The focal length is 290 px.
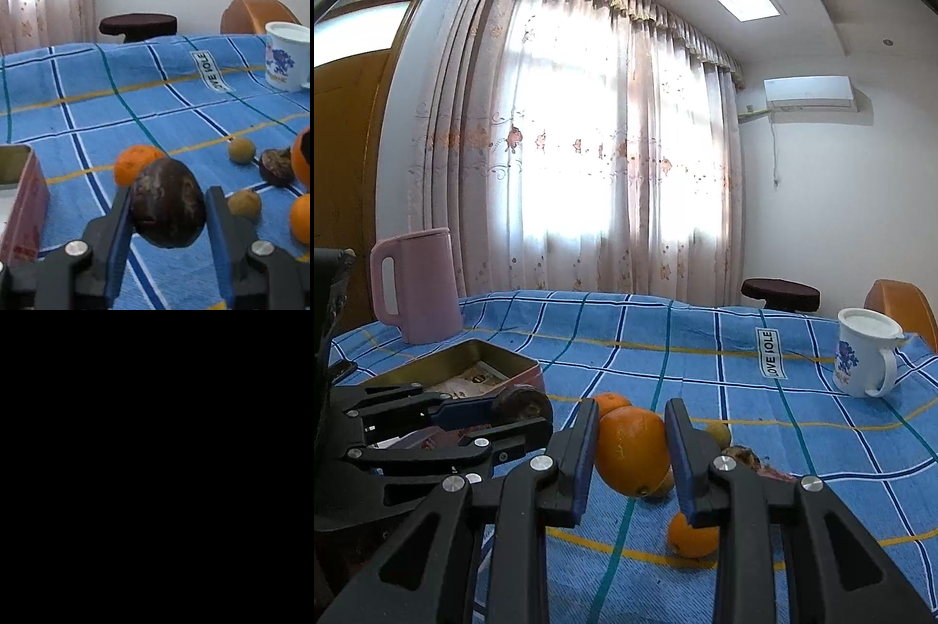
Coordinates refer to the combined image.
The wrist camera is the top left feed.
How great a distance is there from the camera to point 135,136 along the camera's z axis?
0.31 meters

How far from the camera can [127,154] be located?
229 millimetres

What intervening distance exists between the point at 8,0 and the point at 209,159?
59.89 inches

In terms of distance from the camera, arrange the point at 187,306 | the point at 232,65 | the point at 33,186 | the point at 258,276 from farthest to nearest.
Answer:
the point at 232,65 > the point at 33,186 > the point at 187,306 > the point at 258,276

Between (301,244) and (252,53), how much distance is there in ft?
1.26

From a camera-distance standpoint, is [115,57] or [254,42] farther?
[254,42]

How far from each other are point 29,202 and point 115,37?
2.35 meters

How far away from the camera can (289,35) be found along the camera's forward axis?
1.264 feet

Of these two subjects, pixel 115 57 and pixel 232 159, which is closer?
pixel 232 159

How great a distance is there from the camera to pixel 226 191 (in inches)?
9.24

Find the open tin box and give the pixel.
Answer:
(25, 196)

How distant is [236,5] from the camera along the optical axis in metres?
1.48

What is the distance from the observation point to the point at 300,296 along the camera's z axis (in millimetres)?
58

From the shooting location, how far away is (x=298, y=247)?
0.18m

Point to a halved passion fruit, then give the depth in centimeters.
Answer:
(276, 167), 23.4 centimeters

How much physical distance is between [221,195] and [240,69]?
1.290 feet

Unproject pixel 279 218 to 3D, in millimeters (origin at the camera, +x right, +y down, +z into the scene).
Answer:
(98, 53, 208)

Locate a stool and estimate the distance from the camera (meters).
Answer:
(138, 25), 1.869 meters

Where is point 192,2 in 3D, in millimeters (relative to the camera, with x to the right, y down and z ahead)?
(319, -1329, 2205)

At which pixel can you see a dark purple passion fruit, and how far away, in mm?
[167, 209], 104 mm

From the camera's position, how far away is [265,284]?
0.07 meters
